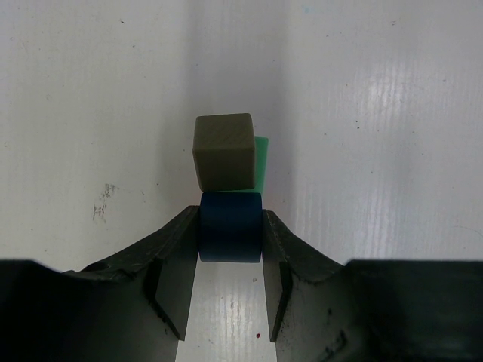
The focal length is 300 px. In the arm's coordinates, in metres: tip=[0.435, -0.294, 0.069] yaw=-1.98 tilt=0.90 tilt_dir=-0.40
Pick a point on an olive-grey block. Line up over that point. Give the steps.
Olive-grey block: pixel (223, 143)
Spot straight below the gripper: (229, 216)
Error right in the picture ≈ -0.002 m
Error up in the picture ≈ 0.035 m
Picture right, in the arm's axes = (cos(yaw), sin(yaw)) = (cos(-1.98), sin(-1.98)) = (-0.398, -0.917)
Picture up, in the arm's axes = (-sin(yaw), cos(yaw)) = (0.917, -0.398)
Move = error right × picture right + error up × picture up = -0.002 × (-0.398, -0.917) + 0.035 × (0.917, -0.398) = (0.033, -0.012) m
New position = tip + move = (0.435, -0.294) + (0.033, -0.012) = (0.468, -0.306) m
Distance to move = √(0.033² + (-0.012)²) = 0.035 m
Lined up to begin with (within 0.02 m)? 0.035 ≥ 0.02, so no
